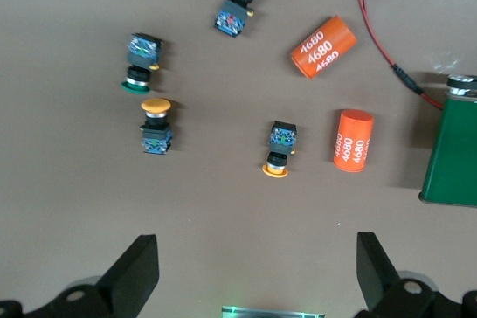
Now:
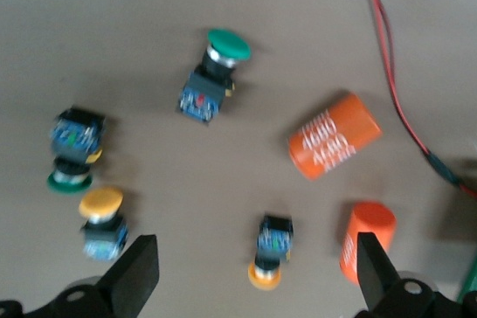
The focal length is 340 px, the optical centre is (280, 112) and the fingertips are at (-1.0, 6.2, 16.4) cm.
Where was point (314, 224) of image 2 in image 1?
[312, 130]
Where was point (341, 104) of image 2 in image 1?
[327, 22]
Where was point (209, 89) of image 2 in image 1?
[236, 11]
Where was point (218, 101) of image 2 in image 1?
[243, 20]
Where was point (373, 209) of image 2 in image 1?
[357, 112]
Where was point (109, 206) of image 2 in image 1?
[161, 107]
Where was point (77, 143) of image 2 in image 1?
[144, 53]
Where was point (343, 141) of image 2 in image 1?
[329, 46]
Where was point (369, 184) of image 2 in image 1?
[353, 95]
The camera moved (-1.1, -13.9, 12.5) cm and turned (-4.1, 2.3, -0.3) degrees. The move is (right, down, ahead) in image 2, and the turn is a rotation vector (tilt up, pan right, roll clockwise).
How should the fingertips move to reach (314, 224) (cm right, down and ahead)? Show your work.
Same point in image 1: (312, 130)
Lens distortion: small
Corrected for the turn = (312, 130) rotated by (4.1, -2.3, 0.3) degrees = (298, 106)
Parallax in y = 106 - 224 = -118 px
Pixels from centre = 106 - 112 = -6 px
Depth = (focal length * move down - pixels from centre * move ahead) / parallax = (340 * (-13.9) - (-6) * 12.5) / (-118) = (-4726 - (-75)) / (-118) = -4651 / (-118) = 39.4 cm
Right of the camera = (x - centre x) * depth / focal length = (314 - 280) * 39.4 / 340 = 3.9 cm
Down from the camera = (y - centre y) * depth / focal length = (224 - 112) * 39.4 / 340 = 13.0 cm
Offset = (right, down, depth) - fingertips = (3.9, 13.0, 39.4) - (-1.0, 6.2, 16.4) = (4.9, 6.8, 23.0) cm
Between the fingers? no
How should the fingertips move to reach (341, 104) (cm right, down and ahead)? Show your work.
Same point in image 1: (327, 22)
Lens distortion: small
Corrected for the turn = (327, 22) rotated by (4.1, -2.3, 0.3) degrees = (315, -4)
Parallax in y = -4 - 104 = -108 px
Pixels from centre = -4 - 112 = -116 px
Depth = (focal length * move down - pixels from centre * move ahead) / parallax = (340 * (-13.9) - (-116) * 12.5) / (-108) = (-4726 - (-1450)) / (-108) = -3276 / (-108) = 30.3 cm
Right of the camera = (x - centre x) * depth / focal length = (341 - 280) * 30.3 / 340 = 5.4 cm
Down from the camera = (y - centre y) * depth / focal length = (104 - 112) * 30.3 / 340 = -0.7 cm
Offset = (right, down, depth) - fingertips = (5.4, -0.7, 30.3) - (-1.0, 6.2, 16.4) = (6.4, -6.9, 13.9) cm
Between the fingers? no
